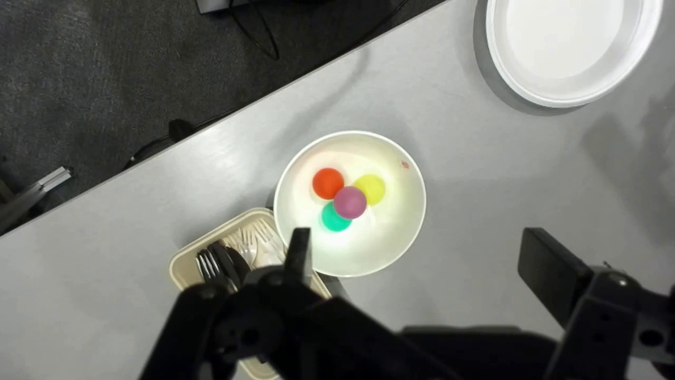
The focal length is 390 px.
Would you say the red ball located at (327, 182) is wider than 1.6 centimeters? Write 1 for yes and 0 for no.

1

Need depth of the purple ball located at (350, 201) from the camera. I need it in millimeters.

466 millimeters

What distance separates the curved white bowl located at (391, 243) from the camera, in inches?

19.2 inches

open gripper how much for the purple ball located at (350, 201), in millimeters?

40 millimeters

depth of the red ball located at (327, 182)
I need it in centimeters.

48.4 centimeters

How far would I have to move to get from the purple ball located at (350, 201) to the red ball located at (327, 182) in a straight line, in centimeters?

4.1 centimeters

